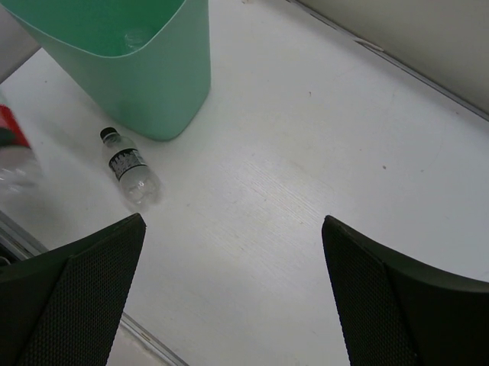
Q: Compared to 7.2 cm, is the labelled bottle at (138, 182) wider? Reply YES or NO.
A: NO
